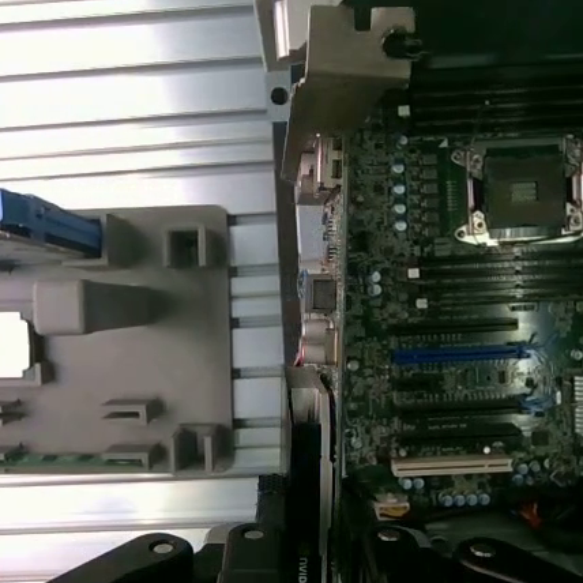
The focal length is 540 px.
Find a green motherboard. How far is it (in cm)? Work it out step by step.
Location: (531, 312)
Edges: (531, 75), (531, 484)
Size in pixels = 484 - 75 = 409 px
Real size ≈ 29.5 cm
Distance from the camera = focal length × real size / size in pixels = 540 × 29.5 / 409 = 38.9 cm
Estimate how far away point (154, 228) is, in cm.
41.2
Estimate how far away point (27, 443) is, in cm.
42.2
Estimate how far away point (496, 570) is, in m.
0.093
